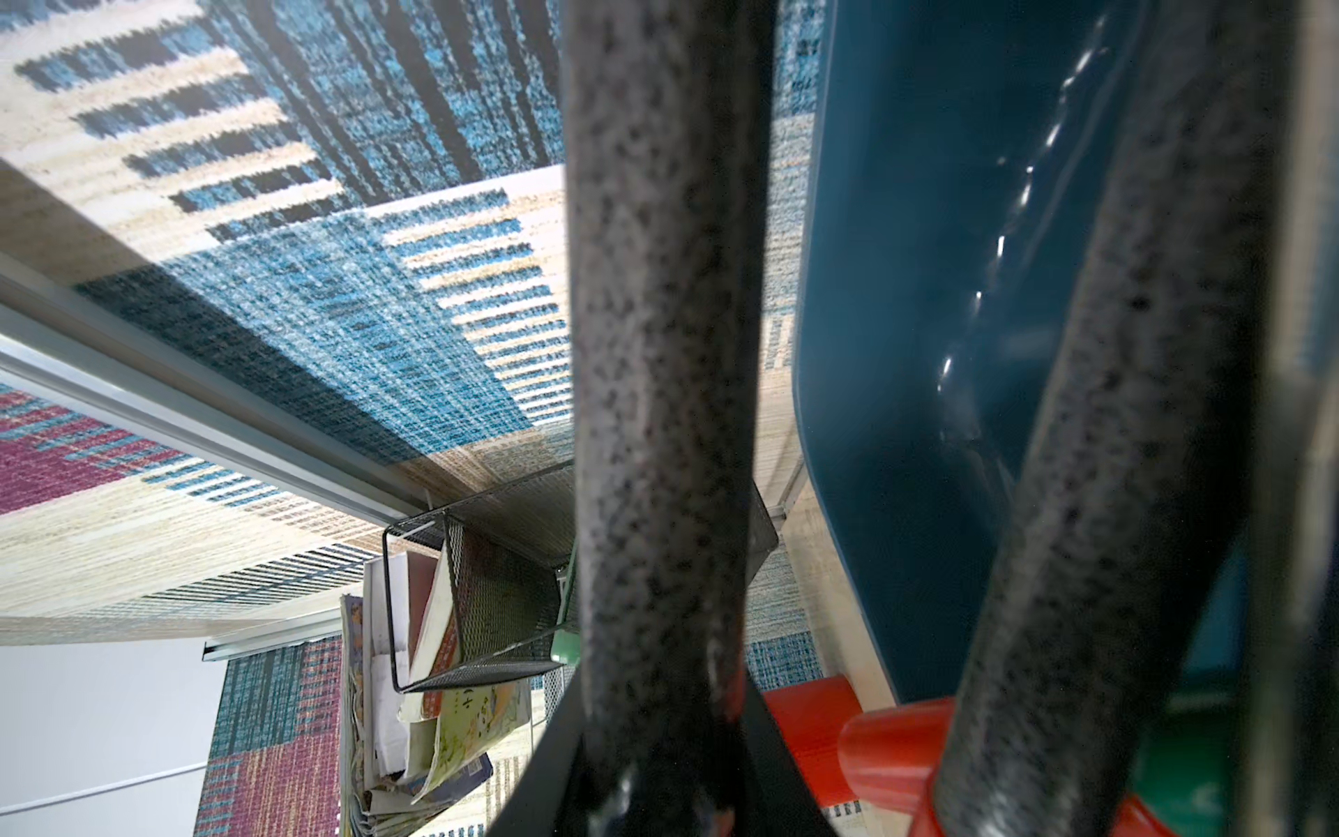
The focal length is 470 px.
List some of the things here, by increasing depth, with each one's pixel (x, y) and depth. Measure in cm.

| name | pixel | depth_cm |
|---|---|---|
| green plastic object | [1181, 772] | 6.8 |
| red plastic object | [890, 759] | 13.8 |
| black mesh file holder | [504, 547] | 51.5 |

